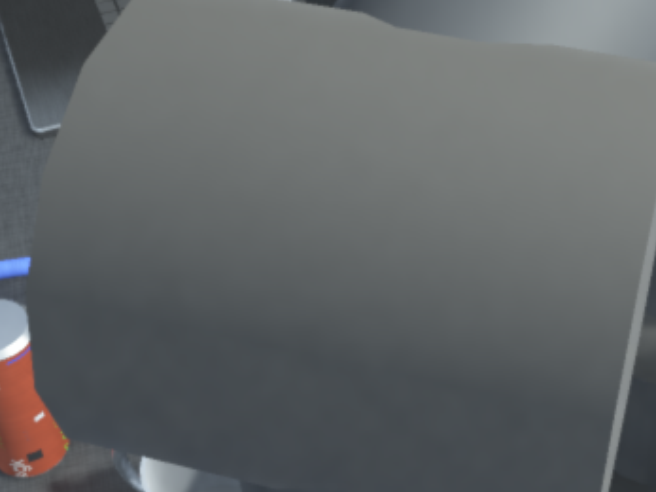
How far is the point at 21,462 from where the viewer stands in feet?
3.15

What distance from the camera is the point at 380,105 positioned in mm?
246

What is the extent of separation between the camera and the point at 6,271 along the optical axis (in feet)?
3.61

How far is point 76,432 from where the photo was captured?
11.05 inches

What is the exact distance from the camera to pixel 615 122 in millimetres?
240

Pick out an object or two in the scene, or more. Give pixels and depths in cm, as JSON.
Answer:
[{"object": "can", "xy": [6, 388], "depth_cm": 90.2}]

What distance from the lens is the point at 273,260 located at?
0.790ft

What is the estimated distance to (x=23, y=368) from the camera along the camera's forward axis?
2.946 feet
